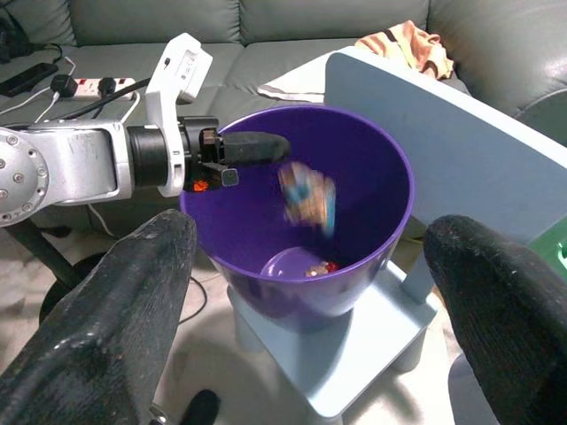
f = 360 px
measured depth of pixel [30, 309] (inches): 41
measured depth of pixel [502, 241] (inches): 3
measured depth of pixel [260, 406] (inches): 32
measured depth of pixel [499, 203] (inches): 17
